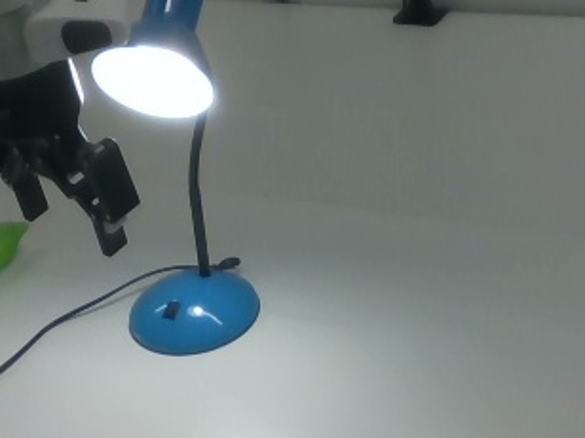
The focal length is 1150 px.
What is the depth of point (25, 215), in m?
0.931
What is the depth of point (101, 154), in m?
0.817
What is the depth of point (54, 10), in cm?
76.2
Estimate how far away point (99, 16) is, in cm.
76.7
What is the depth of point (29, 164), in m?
0.871
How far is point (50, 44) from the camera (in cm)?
77.0
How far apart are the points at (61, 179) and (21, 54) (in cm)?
11.1
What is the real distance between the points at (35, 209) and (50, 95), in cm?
15.7
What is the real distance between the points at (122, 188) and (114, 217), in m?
0.022
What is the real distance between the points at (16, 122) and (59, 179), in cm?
5.9
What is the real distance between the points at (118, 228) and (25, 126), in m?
0.111
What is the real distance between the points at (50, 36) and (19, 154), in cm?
12.1
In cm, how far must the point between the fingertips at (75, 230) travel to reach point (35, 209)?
4.4
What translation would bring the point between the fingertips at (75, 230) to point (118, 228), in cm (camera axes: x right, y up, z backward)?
4.1, 0.1, 4.5
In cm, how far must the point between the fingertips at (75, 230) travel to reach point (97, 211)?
7.3
